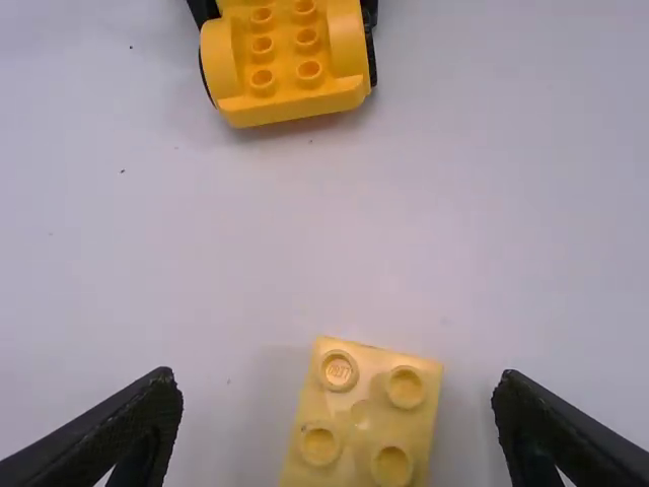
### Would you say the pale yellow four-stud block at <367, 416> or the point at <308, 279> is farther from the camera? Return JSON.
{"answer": "point at <308, 279>"}

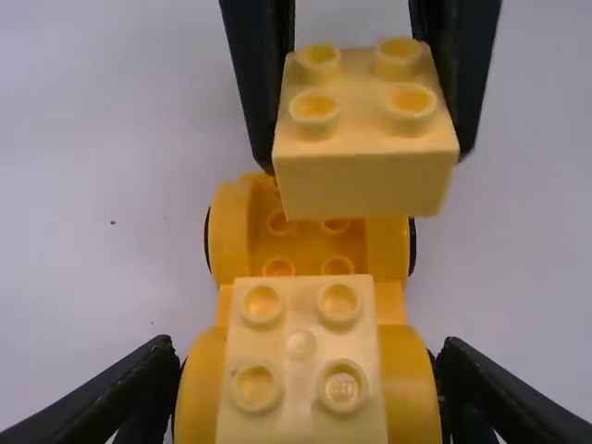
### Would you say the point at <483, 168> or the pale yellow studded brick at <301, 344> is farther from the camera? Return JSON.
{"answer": "point at <483, 168>"}

